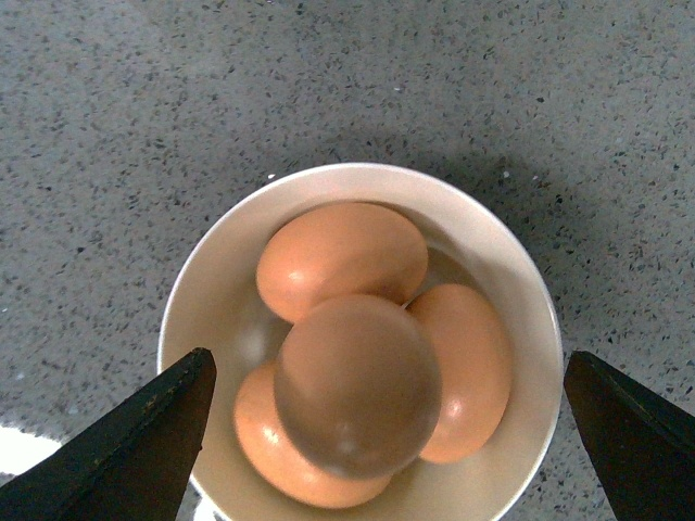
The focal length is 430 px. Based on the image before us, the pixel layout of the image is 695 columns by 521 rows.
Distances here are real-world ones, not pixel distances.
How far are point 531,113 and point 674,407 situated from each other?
0.441ft

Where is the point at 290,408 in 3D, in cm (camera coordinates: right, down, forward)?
(-1.3, 3.3, 10.0)

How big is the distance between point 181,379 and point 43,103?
170 mm

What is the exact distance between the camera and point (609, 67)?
0.179 metres

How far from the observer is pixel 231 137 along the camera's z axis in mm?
181

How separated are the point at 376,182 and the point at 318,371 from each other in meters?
0.062

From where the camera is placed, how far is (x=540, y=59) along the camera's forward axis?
181 mm

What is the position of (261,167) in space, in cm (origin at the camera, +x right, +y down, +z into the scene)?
(-3.6, -4.1, 17.9)

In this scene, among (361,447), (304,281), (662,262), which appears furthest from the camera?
(662,262)

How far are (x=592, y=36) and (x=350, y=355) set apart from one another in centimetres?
17.7

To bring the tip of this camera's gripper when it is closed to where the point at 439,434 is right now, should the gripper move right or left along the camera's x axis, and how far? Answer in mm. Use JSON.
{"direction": "right", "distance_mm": 19}

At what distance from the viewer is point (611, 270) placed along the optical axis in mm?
170

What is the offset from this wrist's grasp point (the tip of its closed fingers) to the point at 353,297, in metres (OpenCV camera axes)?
(-0.006, -0.014, 0.011)

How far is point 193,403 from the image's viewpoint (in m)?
0.090

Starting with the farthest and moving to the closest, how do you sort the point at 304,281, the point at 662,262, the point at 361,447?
1. the point at 662,262
2. the point at 304,281
3. the point at 361,447

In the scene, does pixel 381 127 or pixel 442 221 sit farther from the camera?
pixel 381 127

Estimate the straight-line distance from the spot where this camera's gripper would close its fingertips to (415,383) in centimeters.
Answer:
0.9

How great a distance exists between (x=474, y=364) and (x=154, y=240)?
13.3cm

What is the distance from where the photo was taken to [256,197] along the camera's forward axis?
0.423 feet

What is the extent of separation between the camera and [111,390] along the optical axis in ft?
0.566

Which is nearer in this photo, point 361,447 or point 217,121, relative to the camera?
point 361,447

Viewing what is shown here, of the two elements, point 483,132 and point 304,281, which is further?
point 483,132

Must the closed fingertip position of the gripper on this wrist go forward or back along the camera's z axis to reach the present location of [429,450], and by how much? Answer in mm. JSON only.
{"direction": "forward", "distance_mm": 30}

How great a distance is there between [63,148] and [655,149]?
248mm

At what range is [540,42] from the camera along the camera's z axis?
0.181m

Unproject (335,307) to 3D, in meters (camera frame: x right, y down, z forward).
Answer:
(-0.003, 0.010, 0.107)

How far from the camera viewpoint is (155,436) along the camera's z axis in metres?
0.076
